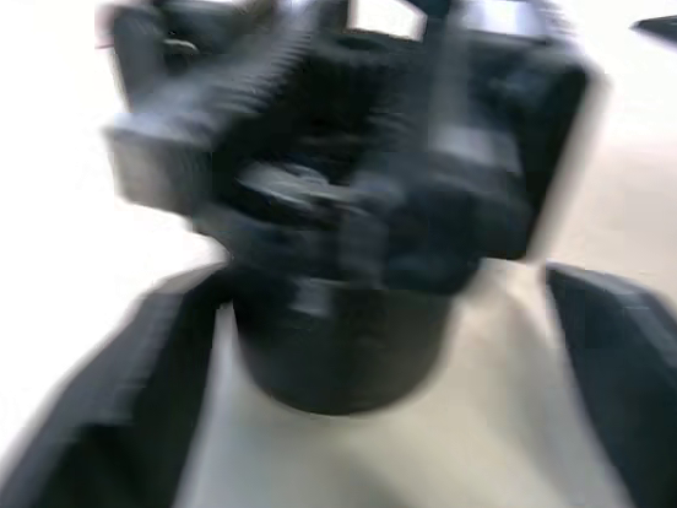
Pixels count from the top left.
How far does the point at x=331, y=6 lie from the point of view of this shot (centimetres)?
Looks like 8.4 centimetres.
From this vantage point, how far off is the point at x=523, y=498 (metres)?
I'd estimate 0.084 metres.
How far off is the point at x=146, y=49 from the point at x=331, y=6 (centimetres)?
Roughly 3.5 centimetres in a straight line.
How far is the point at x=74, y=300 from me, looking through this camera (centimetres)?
Somewhere near 11.7 centimetres.
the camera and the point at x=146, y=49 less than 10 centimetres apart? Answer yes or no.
yes
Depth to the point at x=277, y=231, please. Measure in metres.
That's 0.057 metres.
